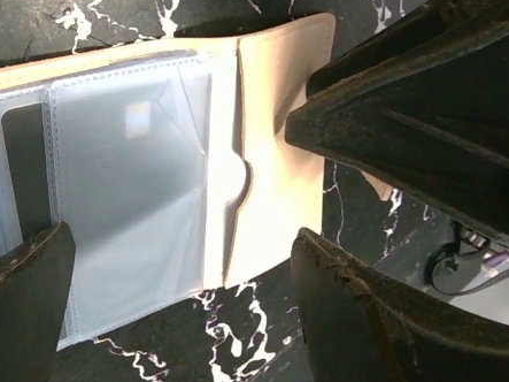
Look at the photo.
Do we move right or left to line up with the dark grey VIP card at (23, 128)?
Left

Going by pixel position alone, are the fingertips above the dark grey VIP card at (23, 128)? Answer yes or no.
No

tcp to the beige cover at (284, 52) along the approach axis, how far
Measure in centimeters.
6.6 cm

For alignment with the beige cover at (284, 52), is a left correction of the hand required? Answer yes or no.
No

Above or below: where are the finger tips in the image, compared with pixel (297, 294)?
Above

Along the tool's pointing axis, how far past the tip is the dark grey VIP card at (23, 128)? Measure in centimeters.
1.4 cm

